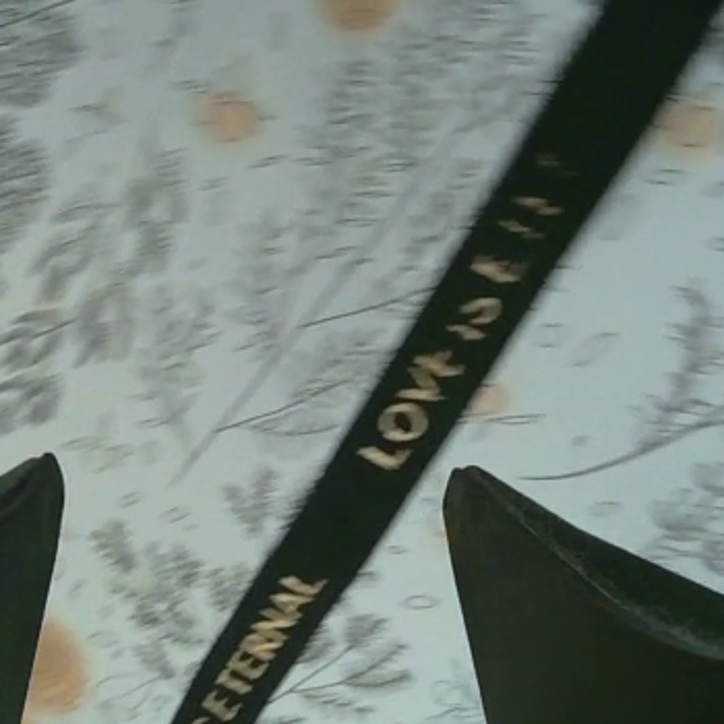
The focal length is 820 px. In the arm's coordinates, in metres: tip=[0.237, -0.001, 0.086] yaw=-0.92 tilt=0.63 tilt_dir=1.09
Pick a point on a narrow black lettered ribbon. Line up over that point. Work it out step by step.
Narrow black lettered ribbon: pixel (625, 65)
Going straight down, the gripper lands at: (339, 367)
Offset right in the image: about 0.062 m
Offset up in the image: about 0.076 m
Image right, in the arm's axes = (cos(yaw), sin(yaw)) = (cos(-0.92), sin(-0.92)) = (0.606, -0.796)
Image up, in the arm's axes = (-sin(yaw), cos(yaw)) = (0.796, 0.606)
Move = offset right * image right + offset up * image up = 0.062 * (0.606, -0.796) + 0.076 * (0.796, 0.606) = (0.098, -0.003) m
Goal = tip + move = (0.237, -0.001) + (0.098, -0.003) = (0.335, -0.004) m
Distance to move = sqrt(0.098^2 + (-0.003)^2) = 0.098 m
Lined up before the move (within 0.02 m)? 0.098 >= 0.02, so no
